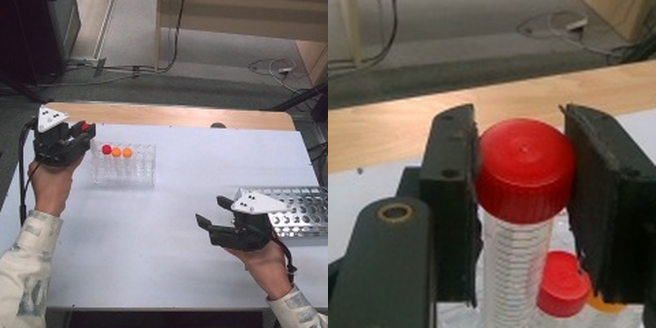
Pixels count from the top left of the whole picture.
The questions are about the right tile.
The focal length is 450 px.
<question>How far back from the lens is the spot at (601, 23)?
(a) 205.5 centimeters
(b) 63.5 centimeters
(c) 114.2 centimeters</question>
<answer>(a) 205.5 centimeters</answer>
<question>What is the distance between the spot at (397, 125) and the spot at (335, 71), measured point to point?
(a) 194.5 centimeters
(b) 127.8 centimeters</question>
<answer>(b) 127.8 centimeters</answer>
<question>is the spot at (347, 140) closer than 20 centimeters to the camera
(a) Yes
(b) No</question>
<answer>(b) No</answer>
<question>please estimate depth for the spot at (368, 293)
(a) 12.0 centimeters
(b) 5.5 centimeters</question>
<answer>(b) 5.5 centimeters</answer>
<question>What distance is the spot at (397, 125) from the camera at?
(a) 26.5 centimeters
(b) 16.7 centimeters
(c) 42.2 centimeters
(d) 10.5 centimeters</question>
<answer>(c) 42.2 centimeters</answer>
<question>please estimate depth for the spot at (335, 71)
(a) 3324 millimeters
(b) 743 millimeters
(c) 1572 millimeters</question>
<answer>(c) 1572 millimeters</answer>
